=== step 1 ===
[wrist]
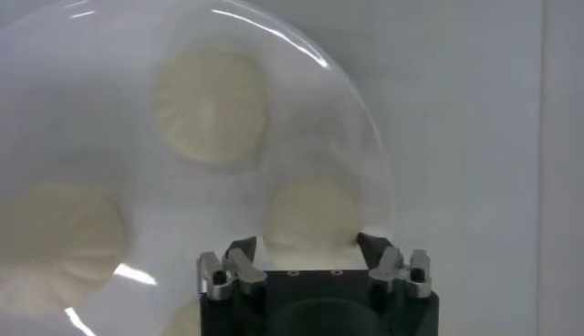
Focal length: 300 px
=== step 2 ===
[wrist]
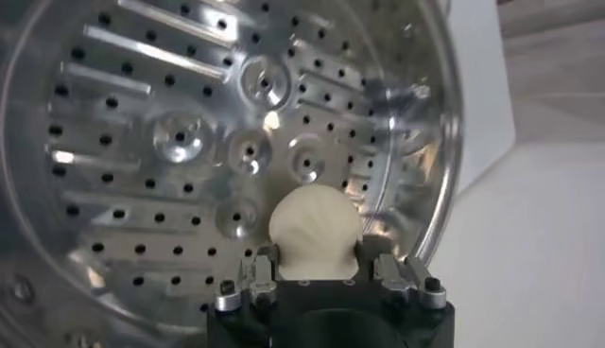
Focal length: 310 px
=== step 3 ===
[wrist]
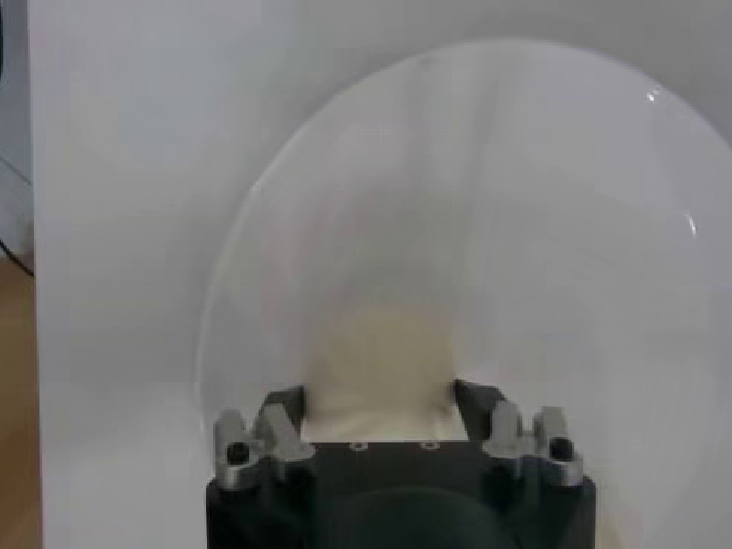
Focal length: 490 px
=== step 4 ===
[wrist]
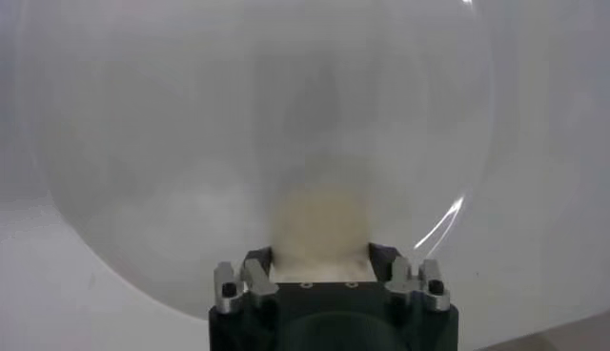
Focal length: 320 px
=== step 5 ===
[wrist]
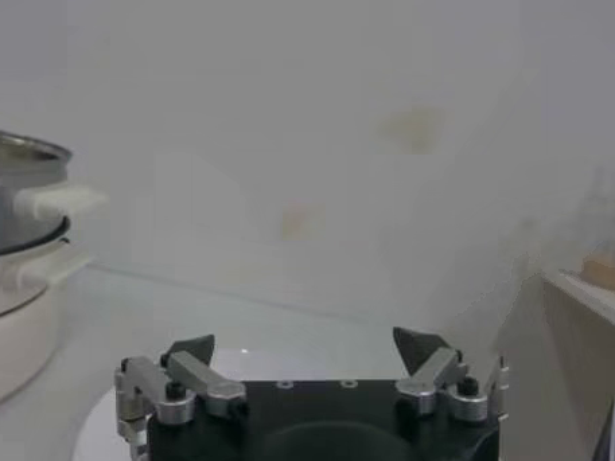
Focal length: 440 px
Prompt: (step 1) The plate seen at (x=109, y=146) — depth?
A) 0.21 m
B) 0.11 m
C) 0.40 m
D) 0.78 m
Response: A)

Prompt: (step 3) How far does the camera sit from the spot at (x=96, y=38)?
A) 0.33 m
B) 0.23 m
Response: B)

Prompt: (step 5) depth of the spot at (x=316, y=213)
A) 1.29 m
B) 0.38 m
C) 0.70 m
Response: C)

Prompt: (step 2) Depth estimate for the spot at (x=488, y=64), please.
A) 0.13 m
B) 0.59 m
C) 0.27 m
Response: B)

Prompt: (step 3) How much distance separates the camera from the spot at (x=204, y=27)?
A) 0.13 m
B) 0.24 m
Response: B)

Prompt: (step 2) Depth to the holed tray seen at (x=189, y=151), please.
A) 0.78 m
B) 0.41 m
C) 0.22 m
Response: C)

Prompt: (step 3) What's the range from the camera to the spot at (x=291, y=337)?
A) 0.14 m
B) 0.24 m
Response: B)

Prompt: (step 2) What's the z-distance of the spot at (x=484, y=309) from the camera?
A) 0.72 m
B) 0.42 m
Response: B)

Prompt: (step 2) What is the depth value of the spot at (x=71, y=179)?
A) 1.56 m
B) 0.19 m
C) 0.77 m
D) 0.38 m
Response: B)

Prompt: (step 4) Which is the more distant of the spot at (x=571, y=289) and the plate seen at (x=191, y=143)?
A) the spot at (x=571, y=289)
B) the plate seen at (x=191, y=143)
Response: A)

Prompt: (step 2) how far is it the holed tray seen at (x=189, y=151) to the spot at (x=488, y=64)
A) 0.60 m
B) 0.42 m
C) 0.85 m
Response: A)

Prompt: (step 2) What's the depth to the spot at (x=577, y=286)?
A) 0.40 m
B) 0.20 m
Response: A)

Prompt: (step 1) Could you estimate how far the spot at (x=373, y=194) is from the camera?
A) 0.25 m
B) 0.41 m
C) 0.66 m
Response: A)

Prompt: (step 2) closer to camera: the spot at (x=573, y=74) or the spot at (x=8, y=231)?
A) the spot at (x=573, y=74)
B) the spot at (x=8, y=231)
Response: B)

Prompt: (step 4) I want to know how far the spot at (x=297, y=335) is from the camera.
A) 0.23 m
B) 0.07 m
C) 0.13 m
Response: C)

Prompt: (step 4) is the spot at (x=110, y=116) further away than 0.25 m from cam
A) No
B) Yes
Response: A)

